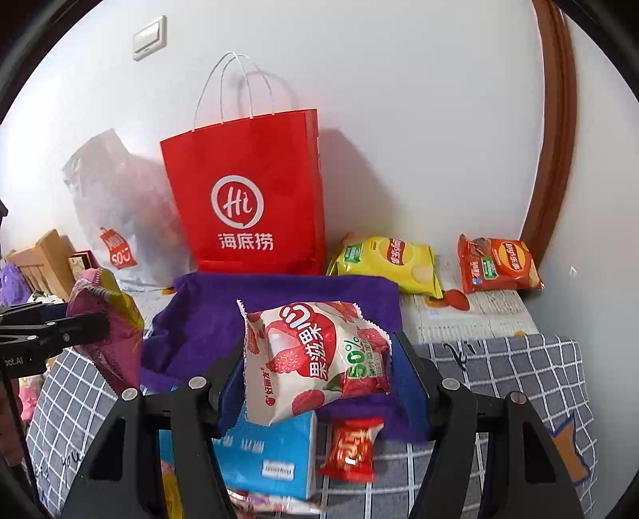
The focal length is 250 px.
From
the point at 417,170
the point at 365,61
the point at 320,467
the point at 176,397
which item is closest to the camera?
the point at 176,397

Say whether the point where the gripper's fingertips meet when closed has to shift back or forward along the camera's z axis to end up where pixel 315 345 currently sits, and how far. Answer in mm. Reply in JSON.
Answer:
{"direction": "back", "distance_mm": 32}

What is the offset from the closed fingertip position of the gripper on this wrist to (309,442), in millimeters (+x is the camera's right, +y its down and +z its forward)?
(-13, 105, 40)

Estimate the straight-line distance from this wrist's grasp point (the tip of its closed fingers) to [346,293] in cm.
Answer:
23.9

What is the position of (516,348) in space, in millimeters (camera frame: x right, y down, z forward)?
(282, 113, 266)

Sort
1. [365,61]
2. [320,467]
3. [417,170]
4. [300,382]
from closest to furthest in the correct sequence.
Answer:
[300,382] < [320,467] < [365,61] < [417,170]

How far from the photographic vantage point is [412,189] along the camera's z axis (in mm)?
408

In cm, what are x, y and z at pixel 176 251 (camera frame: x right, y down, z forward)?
(-27.0, -3.7, 39.4)

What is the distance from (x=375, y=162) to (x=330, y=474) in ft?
1.450

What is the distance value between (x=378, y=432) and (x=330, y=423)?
0.170 feet

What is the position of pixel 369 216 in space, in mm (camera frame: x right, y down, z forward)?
(85, -102, 445)

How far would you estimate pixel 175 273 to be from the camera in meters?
0.407

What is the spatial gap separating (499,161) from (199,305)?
606 mm

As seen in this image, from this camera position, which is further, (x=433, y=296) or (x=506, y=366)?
(x=433, y=296)

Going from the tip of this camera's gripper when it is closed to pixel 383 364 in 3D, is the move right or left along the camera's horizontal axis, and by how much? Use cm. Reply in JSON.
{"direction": "right", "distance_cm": 2.6}

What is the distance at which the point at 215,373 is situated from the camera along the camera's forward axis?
3.03 inches

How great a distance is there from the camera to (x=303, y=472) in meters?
0.147

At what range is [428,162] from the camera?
0.375 m

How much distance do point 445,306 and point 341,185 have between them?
0.271 meters

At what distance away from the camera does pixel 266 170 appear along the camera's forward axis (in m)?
0.292

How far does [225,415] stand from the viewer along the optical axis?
0.211ft

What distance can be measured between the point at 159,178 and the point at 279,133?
30.1cm

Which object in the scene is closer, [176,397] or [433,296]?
[176,397]

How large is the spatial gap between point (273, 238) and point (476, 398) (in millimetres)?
331

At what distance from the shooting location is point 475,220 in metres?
0.427

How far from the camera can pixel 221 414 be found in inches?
2.43

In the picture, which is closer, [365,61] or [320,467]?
[320,467]
